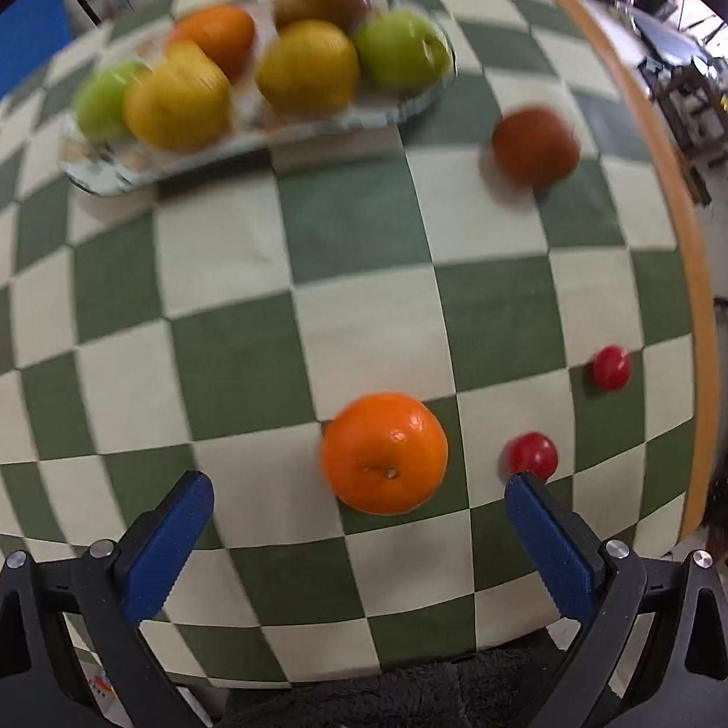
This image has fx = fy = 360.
the orange seen at x=383, y=453 physical width - 5.8cm.
the orange seen at x=383, y=453 observed depth - 15.0cm.
